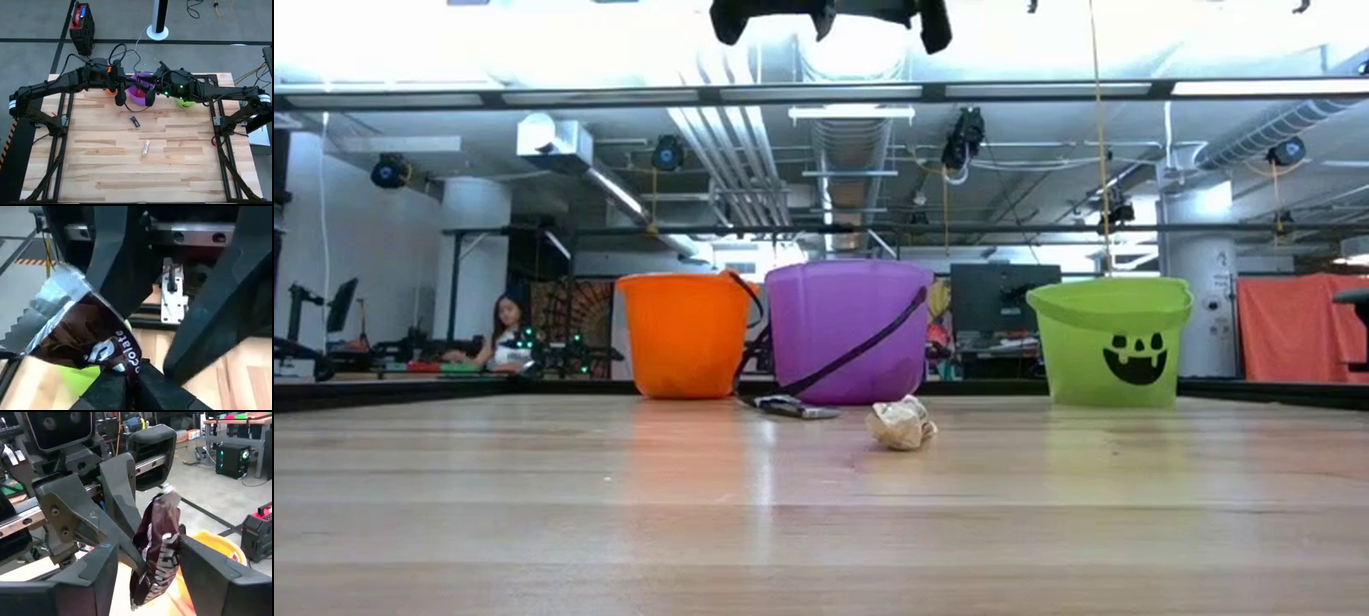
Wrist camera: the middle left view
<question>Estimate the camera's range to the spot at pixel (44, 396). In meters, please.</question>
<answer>0.519 m</answer>
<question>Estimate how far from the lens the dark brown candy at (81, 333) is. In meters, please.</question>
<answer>0.086 m</answer>
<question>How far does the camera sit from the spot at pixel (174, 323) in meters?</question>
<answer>0.658 m</answer>
